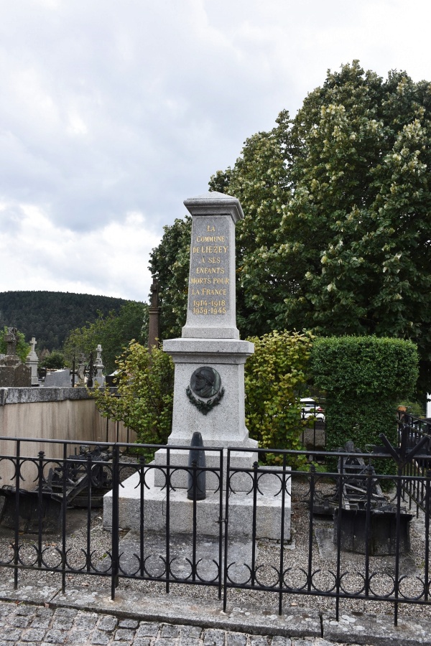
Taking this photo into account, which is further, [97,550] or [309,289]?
[309,289]

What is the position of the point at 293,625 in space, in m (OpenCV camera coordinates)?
(0.53, 2.05, 3.42)

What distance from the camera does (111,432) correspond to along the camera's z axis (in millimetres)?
11133

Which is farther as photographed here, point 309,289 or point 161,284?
point 161,284

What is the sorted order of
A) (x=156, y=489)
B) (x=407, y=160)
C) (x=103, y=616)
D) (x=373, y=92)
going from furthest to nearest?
(x=373, y=92), (x=407, y=160), (x=156, y=489), (x=103, y=616)

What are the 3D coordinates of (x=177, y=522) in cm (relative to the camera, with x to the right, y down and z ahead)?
(-40, 209, 528)

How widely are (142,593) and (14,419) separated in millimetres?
3839

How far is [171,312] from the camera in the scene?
18.0m

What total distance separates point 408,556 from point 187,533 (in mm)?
2198

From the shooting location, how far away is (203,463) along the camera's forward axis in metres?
5.12

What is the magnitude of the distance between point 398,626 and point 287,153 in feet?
49.5

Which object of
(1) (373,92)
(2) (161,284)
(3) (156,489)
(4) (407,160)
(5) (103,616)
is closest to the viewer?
(5) (103,616)

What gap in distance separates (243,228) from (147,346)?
6135 mm

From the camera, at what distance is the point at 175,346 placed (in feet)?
19.8

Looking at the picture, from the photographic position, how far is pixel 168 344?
6043 millimetres

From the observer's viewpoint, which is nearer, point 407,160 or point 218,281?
point 218,281

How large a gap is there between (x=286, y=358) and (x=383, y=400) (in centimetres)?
175

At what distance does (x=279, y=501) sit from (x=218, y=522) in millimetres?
887

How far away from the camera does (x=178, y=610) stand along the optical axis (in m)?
3.59

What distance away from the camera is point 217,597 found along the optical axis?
383 cm

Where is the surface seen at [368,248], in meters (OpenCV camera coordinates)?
(3.61, -1.76, 11.91)

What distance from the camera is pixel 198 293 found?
648cm

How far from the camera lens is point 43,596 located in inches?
147
